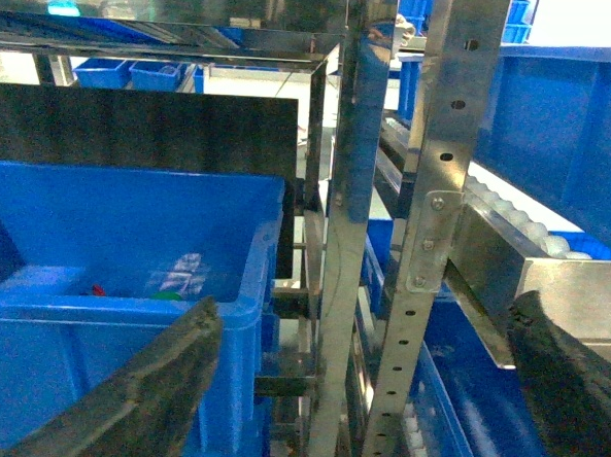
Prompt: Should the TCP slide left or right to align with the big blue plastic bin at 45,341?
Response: left

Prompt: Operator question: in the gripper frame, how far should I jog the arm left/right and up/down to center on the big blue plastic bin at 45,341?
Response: left: 222 millimeters, down: 164 millimeters

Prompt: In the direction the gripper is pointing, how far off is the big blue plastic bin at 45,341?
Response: 140 millimeters

